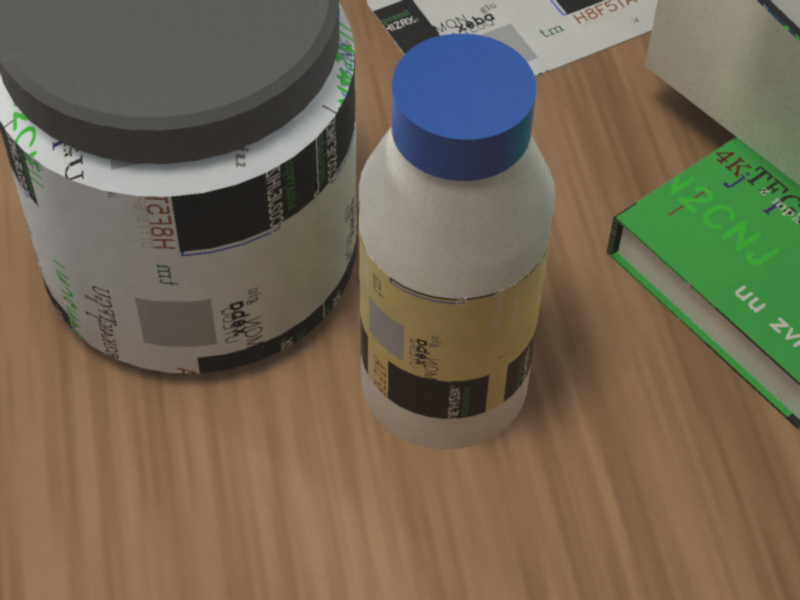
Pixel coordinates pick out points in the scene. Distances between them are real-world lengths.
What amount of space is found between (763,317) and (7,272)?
20.4 cm

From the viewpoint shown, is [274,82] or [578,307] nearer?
[274,82]

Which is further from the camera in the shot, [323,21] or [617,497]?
[617,497]

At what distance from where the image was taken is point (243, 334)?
0.399 meters

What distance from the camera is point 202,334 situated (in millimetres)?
395

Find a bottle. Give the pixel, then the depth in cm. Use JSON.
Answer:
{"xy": [453, 244], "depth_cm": 33.8}

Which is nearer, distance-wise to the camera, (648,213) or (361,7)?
(648,213)

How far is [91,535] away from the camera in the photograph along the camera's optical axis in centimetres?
38.8

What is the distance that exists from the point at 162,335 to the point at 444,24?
0.154 m

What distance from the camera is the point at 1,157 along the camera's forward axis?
1.505 ft

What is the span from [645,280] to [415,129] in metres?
0.134

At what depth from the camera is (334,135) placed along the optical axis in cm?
37.0

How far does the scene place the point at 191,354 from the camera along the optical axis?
402 millimetres

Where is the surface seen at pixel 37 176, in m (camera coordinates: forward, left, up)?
(0.362, 0.083, 0.028)

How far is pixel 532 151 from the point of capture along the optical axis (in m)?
0.341

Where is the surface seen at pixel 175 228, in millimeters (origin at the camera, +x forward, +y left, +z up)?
(360, 51, 16)

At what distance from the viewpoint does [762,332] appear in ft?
1.330

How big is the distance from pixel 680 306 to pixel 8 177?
194 mm
